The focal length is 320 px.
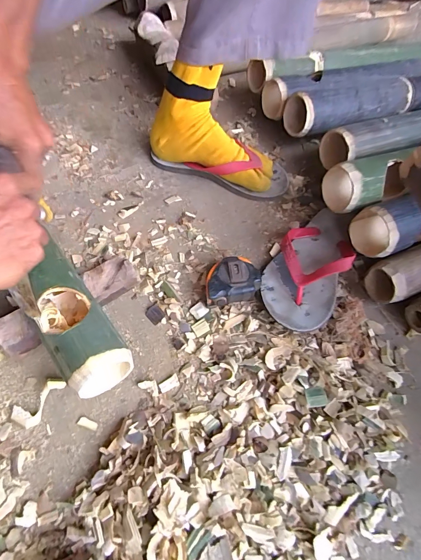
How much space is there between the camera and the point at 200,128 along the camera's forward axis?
0.486 meters

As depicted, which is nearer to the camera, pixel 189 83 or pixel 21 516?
pixel 21 516

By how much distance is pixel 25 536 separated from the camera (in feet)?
0.924

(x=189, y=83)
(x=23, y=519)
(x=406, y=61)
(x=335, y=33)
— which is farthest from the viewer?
(x=335, y=33)

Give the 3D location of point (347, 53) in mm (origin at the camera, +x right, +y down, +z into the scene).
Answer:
(284, -470, 665)

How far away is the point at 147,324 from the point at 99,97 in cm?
51.7

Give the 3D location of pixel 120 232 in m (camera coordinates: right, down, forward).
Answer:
(-0.131, -0.069, 0.468)

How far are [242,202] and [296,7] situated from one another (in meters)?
0.256

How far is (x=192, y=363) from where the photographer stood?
0.376m

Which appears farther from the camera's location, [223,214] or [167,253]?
[223,214]

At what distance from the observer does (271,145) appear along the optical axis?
613mm

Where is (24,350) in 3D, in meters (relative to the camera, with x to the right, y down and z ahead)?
(-0.199, 0.076, 0.343)

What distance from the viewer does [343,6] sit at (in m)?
0.941

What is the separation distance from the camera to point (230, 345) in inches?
15.37

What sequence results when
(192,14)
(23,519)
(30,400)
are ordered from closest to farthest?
(23,519) < (30,400) < (192,14)

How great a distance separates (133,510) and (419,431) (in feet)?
0.997

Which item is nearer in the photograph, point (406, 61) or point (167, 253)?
point (167, 253)

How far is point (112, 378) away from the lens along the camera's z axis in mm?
318

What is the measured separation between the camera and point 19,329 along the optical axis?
0.340 metres

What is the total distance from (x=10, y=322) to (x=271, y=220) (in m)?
0.379

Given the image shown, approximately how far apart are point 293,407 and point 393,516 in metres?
0.128

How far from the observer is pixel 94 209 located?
19.35 inches

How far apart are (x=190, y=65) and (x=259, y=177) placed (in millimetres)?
181
